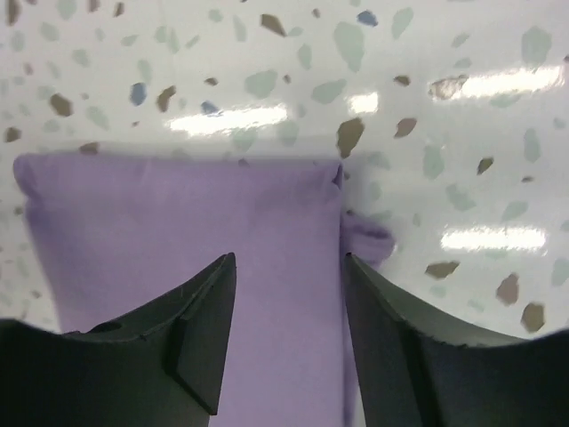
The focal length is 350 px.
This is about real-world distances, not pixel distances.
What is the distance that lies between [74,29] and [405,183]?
24.6 cm

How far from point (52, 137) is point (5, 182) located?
7.6cm

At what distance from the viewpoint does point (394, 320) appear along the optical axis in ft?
0.254

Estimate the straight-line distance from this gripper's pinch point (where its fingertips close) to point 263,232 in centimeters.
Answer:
8.3

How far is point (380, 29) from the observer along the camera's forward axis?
0.187 m

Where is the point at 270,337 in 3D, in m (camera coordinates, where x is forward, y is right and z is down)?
(0.252, -0.015, 0.086)

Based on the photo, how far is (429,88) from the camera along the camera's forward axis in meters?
0.189

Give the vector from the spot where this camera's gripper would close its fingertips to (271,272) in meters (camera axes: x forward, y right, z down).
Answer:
(0.087, -0.012, 0.018)

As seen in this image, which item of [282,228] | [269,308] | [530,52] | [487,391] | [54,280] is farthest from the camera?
[54,280]

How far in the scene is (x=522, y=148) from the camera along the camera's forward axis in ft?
0.606

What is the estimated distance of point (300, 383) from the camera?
0.257 meters

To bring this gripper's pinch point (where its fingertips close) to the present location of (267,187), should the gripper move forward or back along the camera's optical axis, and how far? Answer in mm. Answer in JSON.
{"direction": "forward", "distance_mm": 71}

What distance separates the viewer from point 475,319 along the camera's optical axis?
8.67 inches

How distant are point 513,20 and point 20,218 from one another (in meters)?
0.391

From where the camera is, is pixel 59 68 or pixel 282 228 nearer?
pixel 282 228

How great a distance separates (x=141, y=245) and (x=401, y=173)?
0.655 ft

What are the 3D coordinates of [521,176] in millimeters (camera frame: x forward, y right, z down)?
(189, 125, -23)

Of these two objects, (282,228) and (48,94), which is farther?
(48,94)

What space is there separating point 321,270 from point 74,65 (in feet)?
0.745

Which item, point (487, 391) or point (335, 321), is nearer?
point (487, 391)

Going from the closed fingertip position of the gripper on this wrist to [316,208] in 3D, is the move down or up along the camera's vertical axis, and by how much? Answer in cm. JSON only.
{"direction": "up", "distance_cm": 2.4}

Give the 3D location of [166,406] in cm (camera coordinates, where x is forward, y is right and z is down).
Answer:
(6.9, -2.5, 3.7)

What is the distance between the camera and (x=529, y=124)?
18.1 centimetres

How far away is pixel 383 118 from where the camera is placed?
0.656ft

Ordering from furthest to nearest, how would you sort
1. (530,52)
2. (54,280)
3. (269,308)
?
(54,280) → (269,308) → (530,52)

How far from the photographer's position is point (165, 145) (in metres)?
0.245

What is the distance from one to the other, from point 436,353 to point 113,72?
0.268 metres
